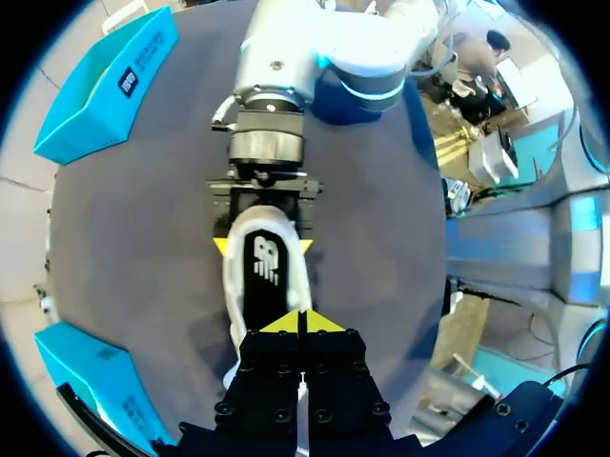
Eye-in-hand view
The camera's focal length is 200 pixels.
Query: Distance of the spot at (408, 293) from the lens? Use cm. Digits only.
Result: 32
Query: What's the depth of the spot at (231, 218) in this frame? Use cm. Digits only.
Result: 23
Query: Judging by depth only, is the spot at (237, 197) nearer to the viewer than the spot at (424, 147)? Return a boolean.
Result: true
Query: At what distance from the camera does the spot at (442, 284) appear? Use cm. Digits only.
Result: 33
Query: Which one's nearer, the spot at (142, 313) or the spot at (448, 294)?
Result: spot at (142, 313)
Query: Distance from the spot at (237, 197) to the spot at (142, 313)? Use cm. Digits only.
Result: 26
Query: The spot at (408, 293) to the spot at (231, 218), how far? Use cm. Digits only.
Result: 32
